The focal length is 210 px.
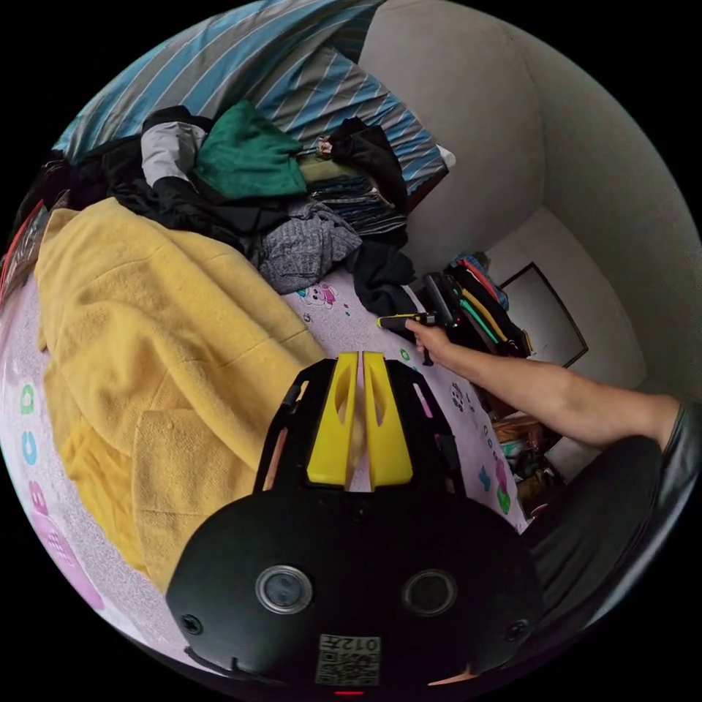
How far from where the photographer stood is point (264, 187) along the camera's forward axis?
456 millimetres

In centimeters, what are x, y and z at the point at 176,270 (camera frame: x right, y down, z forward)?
(-25.8, -12.7, 21.8)

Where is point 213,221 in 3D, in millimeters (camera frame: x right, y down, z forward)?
(-370, -360, 400)

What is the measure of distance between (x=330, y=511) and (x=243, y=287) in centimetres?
36.3

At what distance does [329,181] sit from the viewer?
624 mm

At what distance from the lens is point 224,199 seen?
41.6 centimetres

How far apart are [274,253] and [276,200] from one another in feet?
0.624

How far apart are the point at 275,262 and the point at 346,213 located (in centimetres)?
45.2

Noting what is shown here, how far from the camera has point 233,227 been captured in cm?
43.6

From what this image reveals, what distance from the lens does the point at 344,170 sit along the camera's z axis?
60.9 centimetres

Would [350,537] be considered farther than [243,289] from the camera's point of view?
No

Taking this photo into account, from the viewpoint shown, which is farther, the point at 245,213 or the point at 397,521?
the point at 245,213

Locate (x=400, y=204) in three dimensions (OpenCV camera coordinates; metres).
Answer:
(0.228, -0.758, 0.846)

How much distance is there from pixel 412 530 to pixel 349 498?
20 millimetres

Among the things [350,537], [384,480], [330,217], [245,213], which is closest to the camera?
[350,537]

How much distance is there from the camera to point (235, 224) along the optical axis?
437mm

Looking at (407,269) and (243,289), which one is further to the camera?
(407,269)

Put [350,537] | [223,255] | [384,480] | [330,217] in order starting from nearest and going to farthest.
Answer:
[350,537] < [384,480] < [223,255] < [330,217]

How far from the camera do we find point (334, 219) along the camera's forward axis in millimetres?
669

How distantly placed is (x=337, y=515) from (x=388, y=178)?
1.060 meters

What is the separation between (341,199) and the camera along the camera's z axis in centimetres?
70.1

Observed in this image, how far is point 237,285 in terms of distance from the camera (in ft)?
1.008

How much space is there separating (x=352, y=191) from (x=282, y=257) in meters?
0.455
